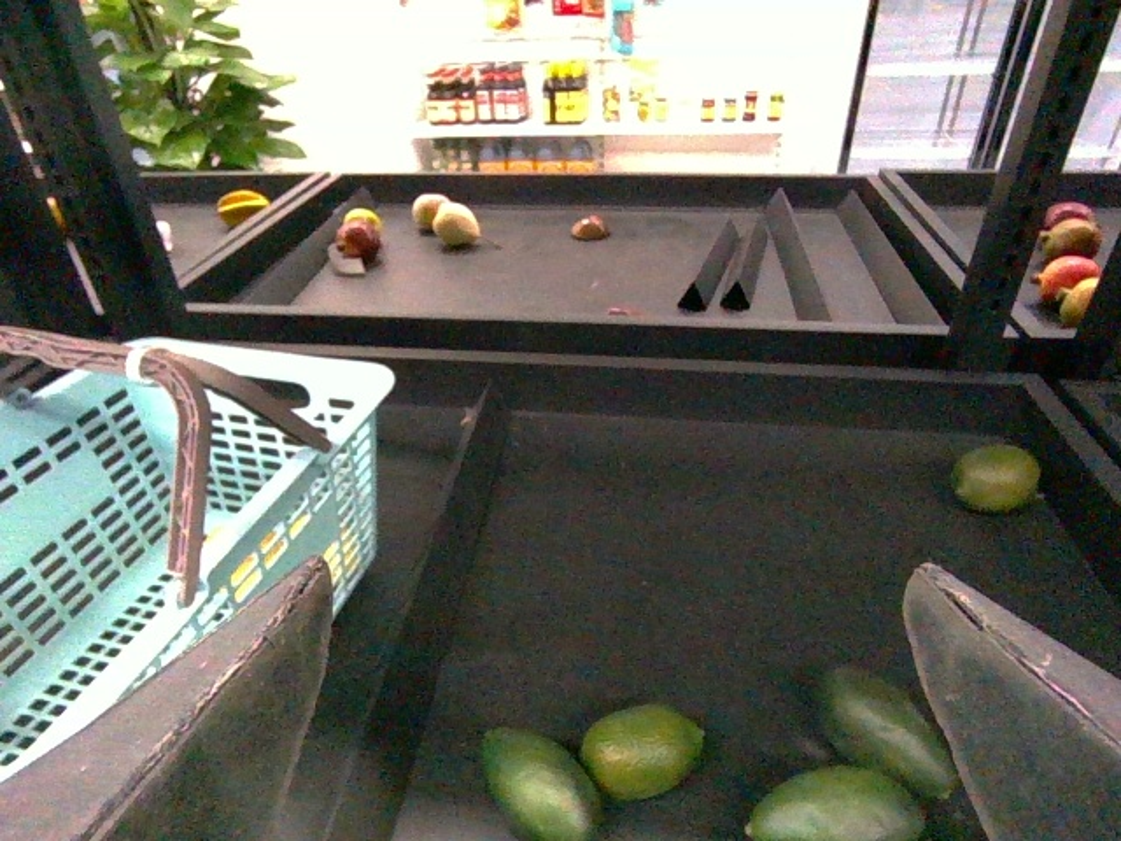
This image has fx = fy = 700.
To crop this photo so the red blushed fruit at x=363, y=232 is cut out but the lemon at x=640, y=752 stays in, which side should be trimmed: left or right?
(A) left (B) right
A
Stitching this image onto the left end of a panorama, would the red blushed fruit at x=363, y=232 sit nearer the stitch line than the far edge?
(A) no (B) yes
A
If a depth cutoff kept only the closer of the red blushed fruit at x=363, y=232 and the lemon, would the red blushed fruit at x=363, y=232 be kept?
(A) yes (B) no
B
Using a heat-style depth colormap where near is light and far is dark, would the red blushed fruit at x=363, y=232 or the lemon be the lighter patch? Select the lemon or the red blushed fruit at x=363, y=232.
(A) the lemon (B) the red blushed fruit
A
